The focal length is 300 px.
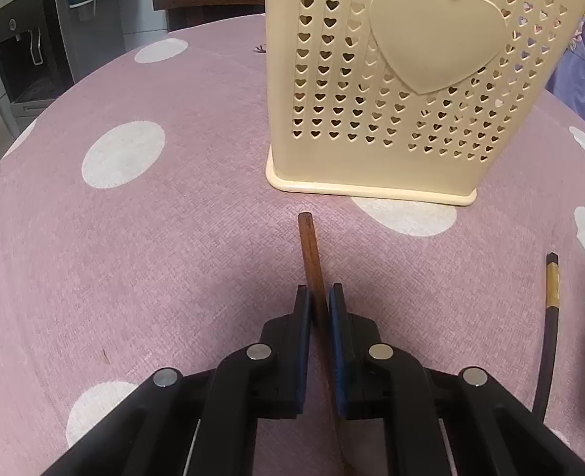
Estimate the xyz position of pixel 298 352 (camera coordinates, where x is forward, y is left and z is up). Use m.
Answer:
(0.083, -0.001, -0.033)

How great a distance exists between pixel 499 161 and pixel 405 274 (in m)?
0.144

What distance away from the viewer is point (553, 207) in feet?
0.557

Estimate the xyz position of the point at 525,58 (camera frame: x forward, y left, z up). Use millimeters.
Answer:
(82, -97, 75)

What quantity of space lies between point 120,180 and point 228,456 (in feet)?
0.575

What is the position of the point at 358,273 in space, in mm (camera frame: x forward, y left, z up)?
(140, -31, -17)

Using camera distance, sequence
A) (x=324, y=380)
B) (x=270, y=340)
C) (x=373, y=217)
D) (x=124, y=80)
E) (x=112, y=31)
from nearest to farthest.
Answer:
(x=270, y=340), (x=324, y=380), (x=373, y=217), (x=124, y=80), (x=112, y=31)

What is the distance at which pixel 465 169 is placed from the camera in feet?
0.474

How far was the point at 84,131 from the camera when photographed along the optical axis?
0.201 metres

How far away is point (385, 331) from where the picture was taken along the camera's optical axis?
0.409 feet

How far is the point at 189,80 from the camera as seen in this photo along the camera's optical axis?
0.241 m

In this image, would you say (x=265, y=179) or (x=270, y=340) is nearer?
(x=270, y=340)

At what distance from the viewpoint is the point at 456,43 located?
8.5cm

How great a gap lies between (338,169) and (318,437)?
0.418ft

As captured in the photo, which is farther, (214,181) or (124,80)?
(124,80)

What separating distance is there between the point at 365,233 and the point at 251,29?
0.332m

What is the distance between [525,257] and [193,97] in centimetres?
27.3

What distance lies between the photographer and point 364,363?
77 millimetres

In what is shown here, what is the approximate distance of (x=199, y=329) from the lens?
0.404ft

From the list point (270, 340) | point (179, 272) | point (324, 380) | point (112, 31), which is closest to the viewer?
point (270, 340)

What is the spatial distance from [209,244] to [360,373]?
99 millimetres

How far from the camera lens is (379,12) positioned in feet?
0.266

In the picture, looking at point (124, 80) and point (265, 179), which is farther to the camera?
point (124, 80)
